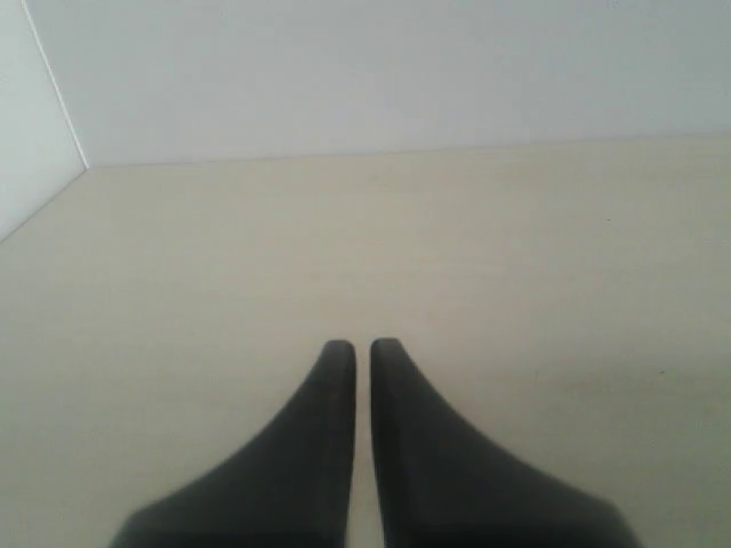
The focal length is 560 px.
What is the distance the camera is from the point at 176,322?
0.443m

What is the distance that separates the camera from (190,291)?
0.477m

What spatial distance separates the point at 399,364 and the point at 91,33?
68.3cm

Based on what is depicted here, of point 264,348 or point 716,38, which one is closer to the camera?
point 264,348

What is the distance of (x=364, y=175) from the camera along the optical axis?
25.43 inches

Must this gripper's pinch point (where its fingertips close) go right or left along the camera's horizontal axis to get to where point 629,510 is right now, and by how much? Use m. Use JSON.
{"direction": "right", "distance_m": 0.130}

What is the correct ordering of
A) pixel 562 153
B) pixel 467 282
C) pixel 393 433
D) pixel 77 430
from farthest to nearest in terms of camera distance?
pixel 562 153, pixel 467 282, pixel 77 430, pixel 393 433

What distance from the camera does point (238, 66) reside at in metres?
0.652

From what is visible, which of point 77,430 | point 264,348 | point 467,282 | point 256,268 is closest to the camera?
point 77,430

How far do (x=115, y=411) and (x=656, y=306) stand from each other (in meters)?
0.378

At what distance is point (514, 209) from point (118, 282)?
373 mm

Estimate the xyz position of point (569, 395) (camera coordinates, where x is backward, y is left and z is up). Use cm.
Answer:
(-34.5, -12.6, -9.0)

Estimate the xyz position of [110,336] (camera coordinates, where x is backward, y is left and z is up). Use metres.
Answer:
(-0.435, 0.194, -0.067)

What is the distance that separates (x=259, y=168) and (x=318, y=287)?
0.900ft

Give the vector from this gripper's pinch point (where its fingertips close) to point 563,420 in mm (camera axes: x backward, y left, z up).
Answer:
(-210, -115, -68)

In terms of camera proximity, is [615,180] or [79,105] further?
[79,105]

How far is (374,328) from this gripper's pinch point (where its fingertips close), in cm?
29.7

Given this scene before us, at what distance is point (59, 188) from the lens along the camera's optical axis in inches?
27.77

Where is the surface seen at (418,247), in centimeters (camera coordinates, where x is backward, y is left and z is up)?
(-50.5, -5.0, 0.1)

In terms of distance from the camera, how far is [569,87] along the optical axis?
629mm

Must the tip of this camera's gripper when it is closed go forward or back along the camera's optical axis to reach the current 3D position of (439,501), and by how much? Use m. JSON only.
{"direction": "back", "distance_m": 0.062}

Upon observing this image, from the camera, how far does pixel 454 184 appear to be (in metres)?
0.605

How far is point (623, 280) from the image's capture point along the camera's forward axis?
0.436 metres

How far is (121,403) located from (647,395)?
1.086 ft

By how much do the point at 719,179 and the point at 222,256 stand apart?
48.7 cm

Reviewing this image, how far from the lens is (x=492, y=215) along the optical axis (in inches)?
21.26

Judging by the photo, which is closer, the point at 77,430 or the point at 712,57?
the point at 77,430
